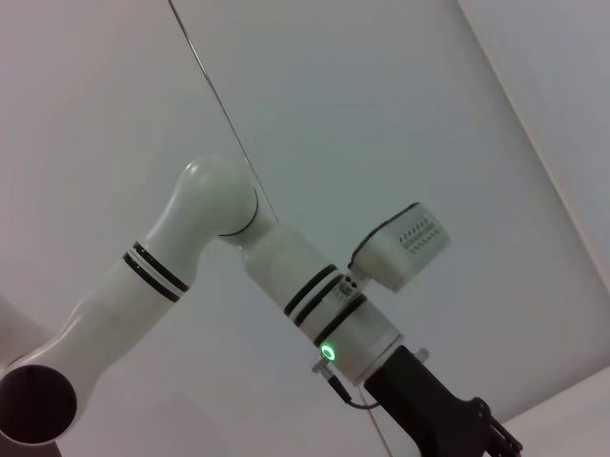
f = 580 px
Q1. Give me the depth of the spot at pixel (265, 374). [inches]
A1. approximately 30.3 inches

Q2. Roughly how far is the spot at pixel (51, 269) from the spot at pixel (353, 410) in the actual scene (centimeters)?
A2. approximately 43.5 centimeters

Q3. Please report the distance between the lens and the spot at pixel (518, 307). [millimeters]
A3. approximately 805 millimeters

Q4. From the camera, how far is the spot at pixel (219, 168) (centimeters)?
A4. approximately 47.8 centimeters

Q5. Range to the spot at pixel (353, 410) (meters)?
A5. approximately 0.777 meters

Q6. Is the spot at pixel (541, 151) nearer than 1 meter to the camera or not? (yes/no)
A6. yes

